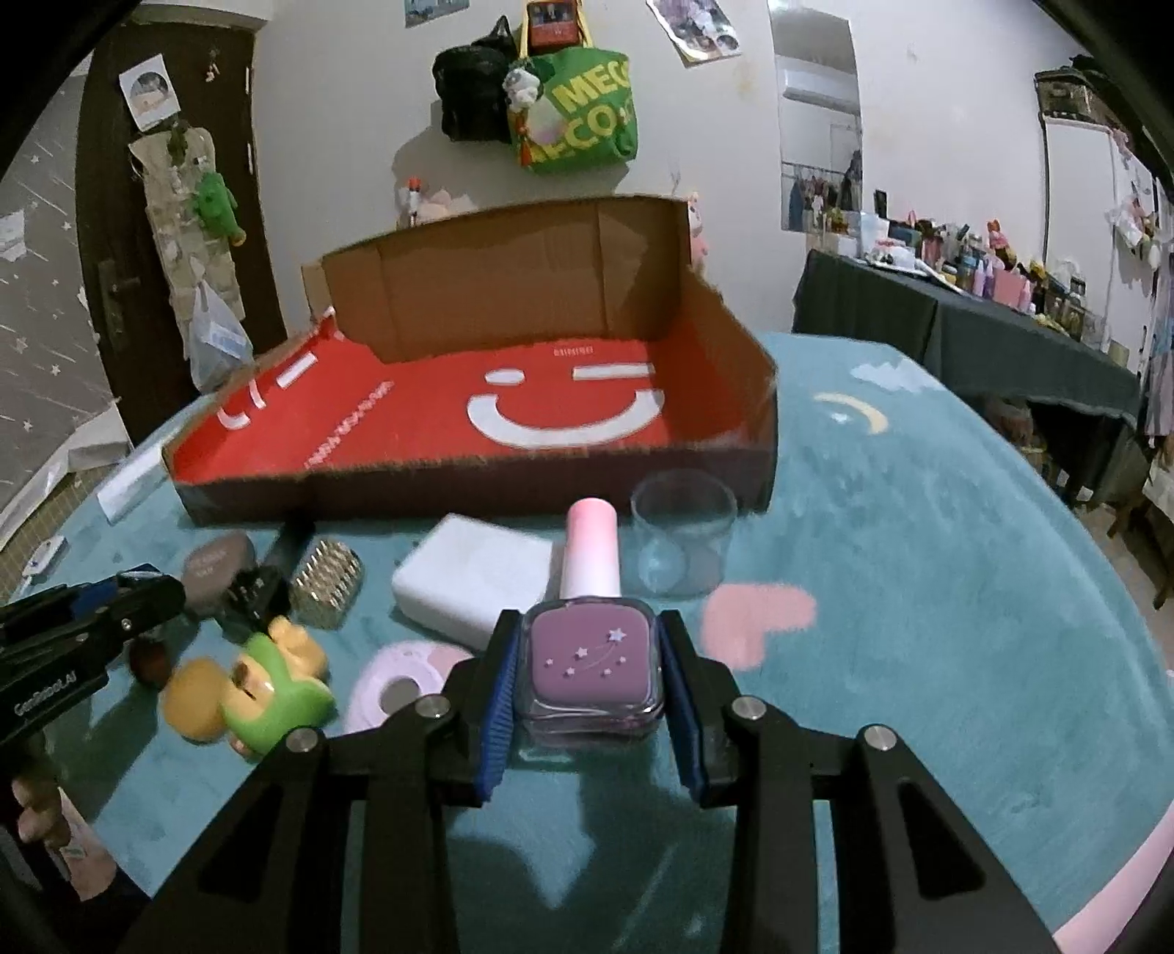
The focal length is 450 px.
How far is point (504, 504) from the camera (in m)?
0.204
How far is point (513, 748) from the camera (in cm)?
12.4
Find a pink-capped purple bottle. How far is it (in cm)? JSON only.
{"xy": [588, 664], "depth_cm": 10.0}
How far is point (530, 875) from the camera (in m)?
0.091
